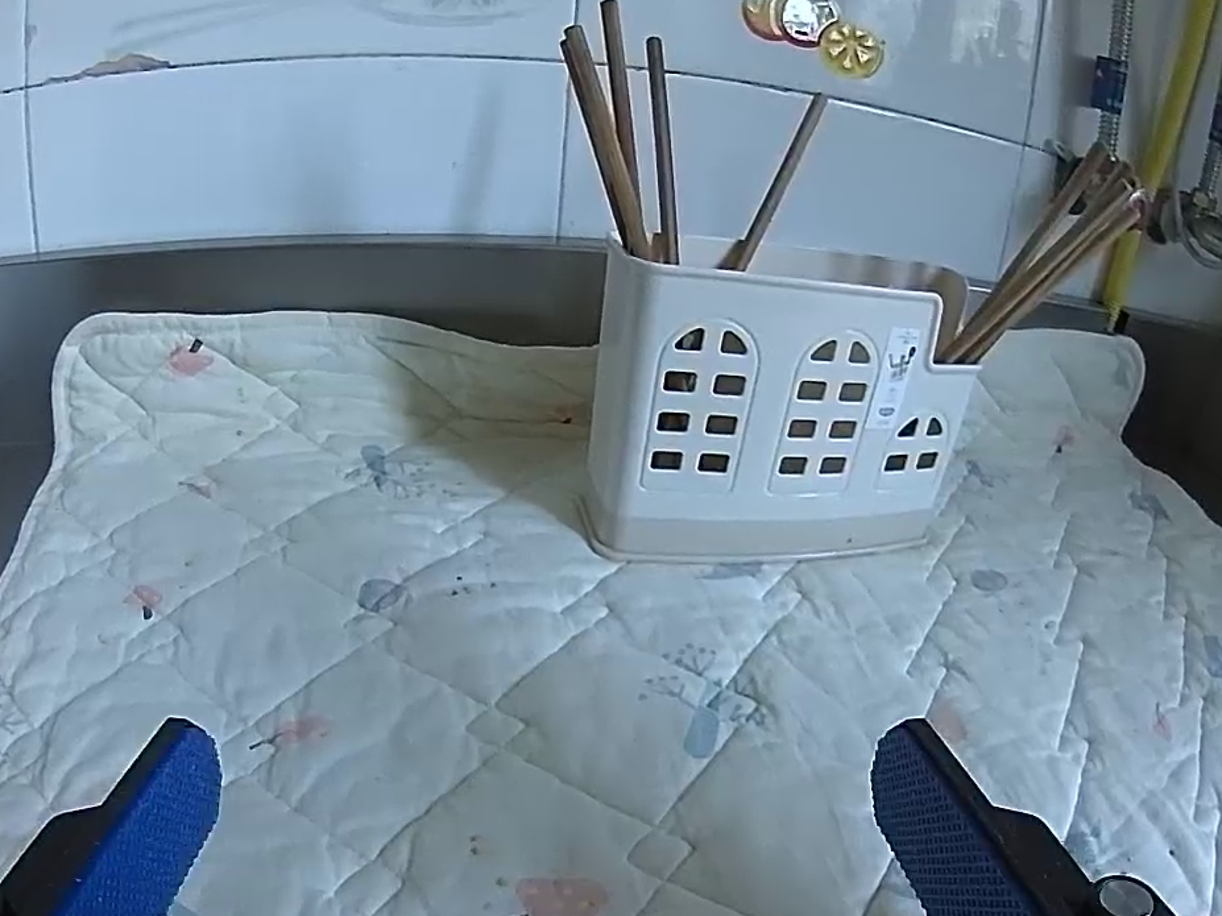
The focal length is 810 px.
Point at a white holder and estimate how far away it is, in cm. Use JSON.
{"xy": [775, 409], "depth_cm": 35.2}
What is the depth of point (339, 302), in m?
0.450
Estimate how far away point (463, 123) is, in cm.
43.1
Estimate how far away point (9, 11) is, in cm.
34.0
